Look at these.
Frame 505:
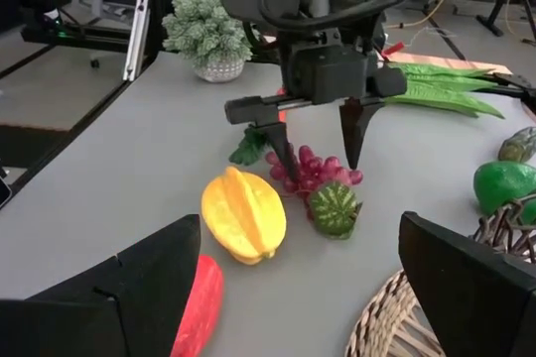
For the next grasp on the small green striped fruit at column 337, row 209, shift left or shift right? right
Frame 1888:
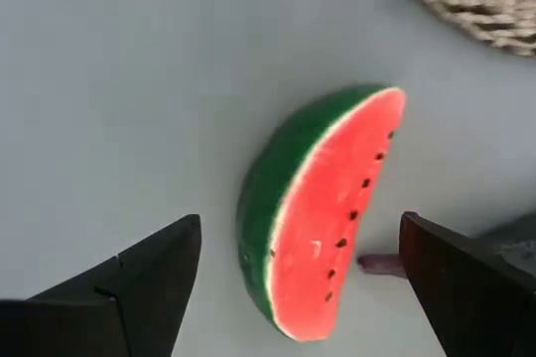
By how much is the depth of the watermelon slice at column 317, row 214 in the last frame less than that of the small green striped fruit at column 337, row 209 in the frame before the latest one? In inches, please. 7 in
